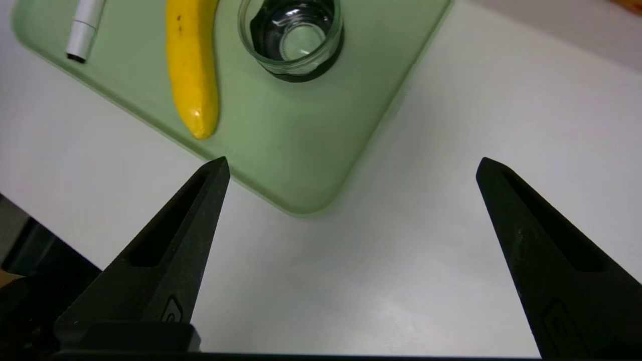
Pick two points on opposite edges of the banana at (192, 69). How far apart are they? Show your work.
Real span ≈ 3.6 cm
Edge pixels: (168, 69), (214, 69)
Apparent span = 214 − 168 = 46 px
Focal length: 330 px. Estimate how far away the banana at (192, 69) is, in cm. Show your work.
Distance from the camera = focal length × real span ÷ apparent span = 330 × 3.6 ÷ 46 = 25.8 cm
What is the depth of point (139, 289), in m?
0.066
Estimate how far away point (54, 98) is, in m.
0.324
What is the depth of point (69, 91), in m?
0.322
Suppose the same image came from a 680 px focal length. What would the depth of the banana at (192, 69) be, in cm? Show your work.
Distance from the camera = focal length × real span ÷ apparent span = 680 × 3.6 ÷ 46 = 53.2 cm
